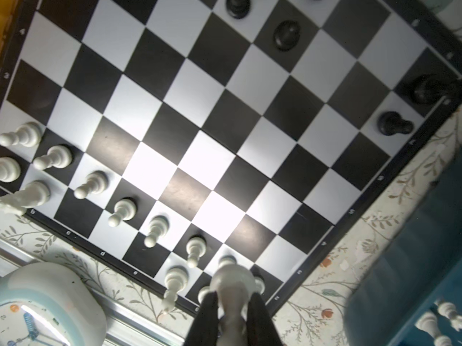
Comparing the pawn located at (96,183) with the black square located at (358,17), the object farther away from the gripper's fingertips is the black square.
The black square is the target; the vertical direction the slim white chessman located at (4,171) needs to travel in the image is up.
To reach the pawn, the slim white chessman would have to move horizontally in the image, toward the right.
